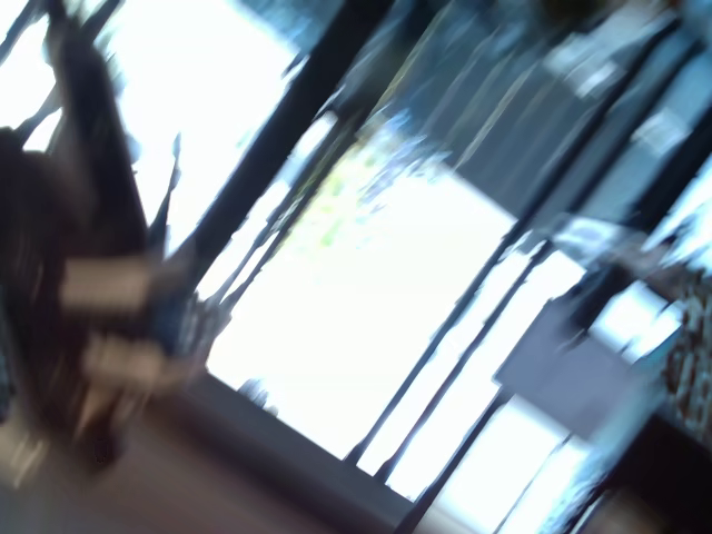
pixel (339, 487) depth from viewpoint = 2.84m
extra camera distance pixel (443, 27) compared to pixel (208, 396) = 0.55m
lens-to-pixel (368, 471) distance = 3.04m
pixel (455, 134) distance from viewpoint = 3.22m
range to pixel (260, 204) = 2.95m
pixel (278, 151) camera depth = 2.90m
